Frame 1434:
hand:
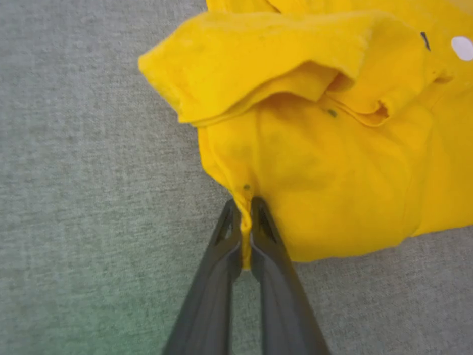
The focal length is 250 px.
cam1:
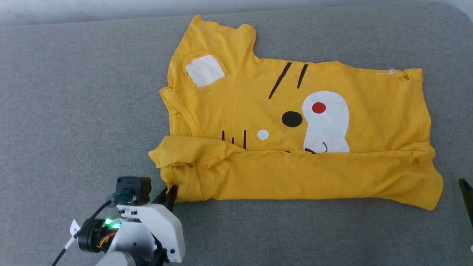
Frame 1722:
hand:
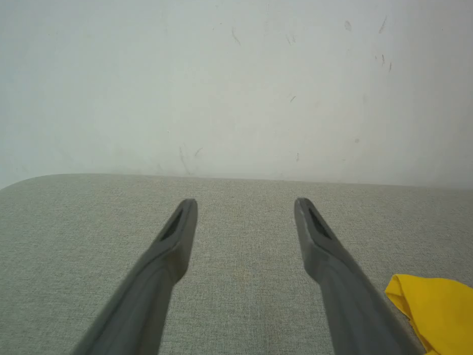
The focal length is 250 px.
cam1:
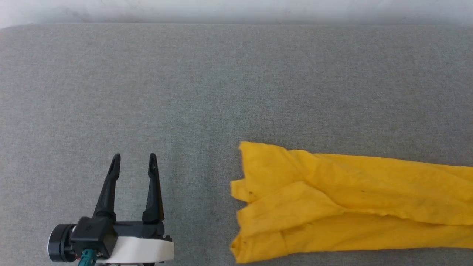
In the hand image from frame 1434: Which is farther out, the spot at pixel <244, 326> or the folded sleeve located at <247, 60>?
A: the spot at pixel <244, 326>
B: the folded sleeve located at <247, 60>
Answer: A
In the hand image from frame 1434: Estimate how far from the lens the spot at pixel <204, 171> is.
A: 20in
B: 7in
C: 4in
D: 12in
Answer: C
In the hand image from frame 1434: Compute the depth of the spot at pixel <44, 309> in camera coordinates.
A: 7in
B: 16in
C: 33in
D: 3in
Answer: D
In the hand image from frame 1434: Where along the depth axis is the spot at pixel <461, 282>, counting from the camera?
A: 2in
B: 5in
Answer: B
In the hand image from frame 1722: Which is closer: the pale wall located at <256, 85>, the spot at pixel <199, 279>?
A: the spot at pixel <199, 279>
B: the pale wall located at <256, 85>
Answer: A
